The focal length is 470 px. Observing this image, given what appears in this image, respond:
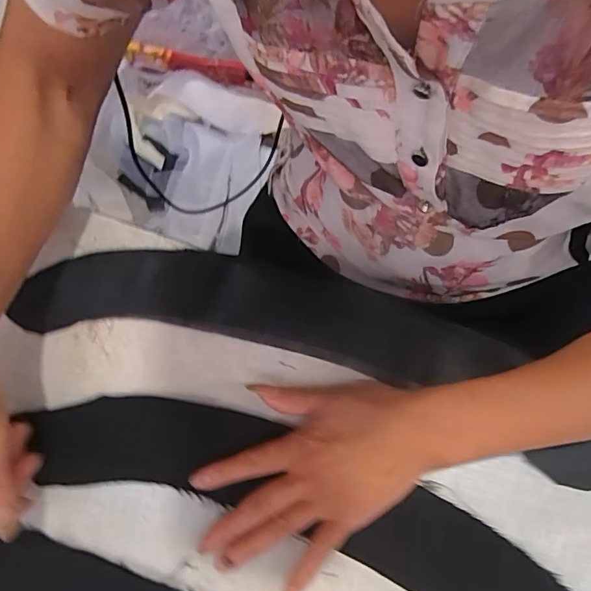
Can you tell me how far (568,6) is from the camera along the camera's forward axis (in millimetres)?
181

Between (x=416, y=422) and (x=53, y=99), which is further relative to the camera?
(x=53, y=99)

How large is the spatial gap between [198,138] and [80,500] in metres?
0.621

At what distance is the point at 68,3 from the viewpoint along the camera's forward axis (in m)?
0.286

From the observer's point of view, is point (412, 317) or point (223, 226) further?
point (223, 226)

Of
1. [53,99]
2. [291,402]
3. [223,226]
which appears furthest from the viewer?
[223,226]

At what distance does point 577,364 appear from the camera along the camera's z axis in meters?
0.252

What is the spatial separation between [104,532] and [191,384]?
4.48 inches

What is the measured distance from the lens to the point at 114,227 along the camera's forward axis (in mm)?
389

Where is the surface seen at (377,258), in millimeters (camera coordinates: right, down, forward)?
(73, -30, 409)

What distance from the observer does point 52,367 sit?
0.361 m

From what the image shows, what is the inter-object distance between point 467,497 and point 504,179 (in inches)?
7.98

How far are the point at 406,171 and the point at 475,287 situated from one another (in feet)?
0.512

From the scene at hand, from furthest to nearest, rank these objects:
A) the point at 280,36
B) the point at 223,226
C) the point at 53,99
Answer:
1. the point at 223,226
2. the point at 53,99
3. the point at 280,36

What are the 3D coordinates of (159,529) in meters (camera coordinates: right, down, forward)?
(-0.092, 0.160, 0.315)

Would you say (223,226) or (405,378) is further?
(223,226)

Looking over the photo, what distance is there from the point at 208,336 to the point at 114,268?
91 millimetres

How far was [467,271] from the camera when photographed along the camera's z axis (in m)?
0.384

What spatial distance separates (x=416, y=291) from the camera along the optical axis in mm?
444

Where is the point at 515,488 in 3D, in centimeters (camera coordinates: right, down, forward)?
(14.9, 13.1, 29.6)

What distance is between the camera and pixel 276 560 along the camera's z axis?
0.294m

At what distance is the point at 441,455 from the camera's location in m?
0.272
